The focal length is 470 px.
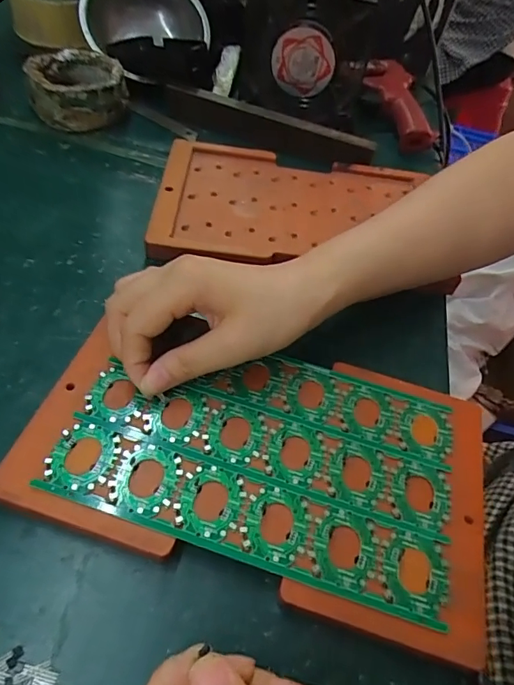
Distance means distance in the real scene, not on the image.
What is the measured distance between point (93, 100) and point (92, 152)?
47 millimetres

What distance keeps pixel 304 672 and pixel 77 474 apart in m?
0.138

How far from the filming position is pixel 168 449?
0.803ft

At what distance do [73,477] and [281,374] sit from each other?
127mm

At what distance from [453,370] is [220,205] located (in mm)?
576

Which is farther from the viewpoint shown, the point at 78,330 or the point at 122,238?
the point at 122,238

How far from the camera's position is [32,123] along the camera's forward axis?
0.428m

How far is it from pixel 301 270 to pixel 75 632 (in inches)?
8.32

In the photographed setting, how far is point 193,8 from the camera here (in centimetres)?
48.5

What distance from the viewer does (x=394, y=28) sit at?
21.15 inches

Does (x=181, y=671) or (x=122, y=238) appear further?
(x=122, y=238)

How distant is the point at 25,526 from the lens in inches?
8.90

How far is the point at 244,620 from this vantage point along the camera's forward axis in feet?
0.702

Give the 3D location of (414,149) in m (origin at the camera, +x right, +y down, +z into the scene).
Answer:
(0.163, -0.201, 0.482)

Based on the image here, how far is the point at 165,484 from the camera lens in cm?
23.3

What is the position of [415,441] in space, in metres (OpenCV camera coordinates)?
(0.090, 0.056, 0.264)

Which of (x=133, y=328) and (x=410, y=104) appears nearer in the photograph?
(x=133, y=328)

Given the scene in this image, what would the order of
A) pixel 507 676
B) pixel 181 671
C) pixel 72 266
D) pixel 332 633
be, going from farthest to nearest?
pixel 72 266
pixel 507 676
pixel 332 633
pixel 181 671

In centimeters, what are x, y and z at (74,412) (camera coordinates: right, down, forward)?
(-9.8, 3.8, 25.0)

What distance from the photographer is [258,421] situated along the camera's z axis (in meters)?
0.261

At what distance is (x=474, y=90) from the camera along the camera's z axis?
4.121ft

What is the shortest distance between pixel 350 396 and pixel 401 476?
0.176 feet

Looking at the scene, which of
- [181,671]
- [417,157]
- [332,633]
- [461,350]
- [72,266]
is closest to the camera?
[181,671]
